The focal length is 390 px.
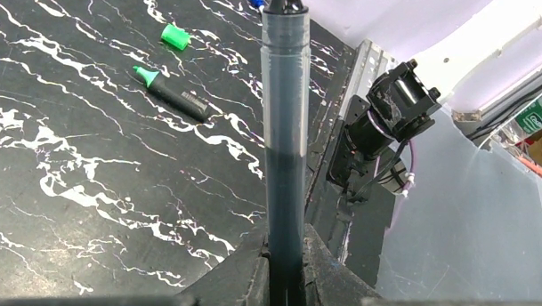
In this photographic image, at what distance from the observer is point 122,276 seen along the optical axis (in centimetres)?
33.5

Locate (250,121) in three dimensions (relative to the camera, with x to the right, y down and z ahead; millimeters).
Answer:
(-26, -41, 513)

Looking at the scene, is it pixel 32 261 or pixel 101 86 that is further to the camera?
pixel 101 86

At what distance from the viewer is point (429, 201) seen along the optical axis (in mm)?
605

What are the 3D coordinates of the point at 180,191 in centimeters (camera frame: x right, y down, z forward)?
(-9.5, 4.1, 40.9)

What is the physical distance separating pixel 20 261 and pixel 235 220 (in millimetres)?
196

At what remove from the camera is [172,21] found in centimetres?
54.7

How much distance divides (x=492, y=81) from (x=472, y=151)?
144 millimetres

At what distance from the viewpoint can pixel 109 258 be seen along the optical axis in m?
0.339

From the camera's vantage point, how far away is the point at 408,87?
0.479 metres

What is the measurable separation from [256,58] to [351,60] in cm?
22.1

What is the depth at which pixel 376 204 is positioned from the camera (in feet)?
1.771

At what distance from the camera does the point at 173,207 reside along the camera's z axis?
1.295ft

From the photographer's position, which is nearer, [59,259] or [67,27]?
[59,259]

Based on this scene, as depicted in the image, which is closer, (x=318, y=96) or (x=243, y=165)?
(x=243, y=165)

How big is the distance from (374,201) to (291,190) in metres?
0.472

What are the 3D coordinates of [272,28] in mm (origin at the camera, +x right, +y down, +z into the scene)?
(1, -25, 78)

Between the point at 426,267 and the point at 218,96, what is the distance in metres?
0.369

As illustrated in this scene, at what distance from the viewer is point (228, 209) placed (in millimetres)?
423

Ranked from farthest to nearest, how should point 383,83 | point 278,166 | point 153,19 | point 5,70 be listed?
point 153,19 > point 383,83 > point 5,70 > point 278,166

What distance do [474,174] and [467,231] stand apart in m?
0.154

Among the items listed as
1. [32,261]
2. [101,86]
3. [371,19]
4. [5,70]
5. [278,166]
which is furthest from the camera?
[371,19]

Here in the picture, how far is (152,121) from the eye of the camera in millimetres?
441
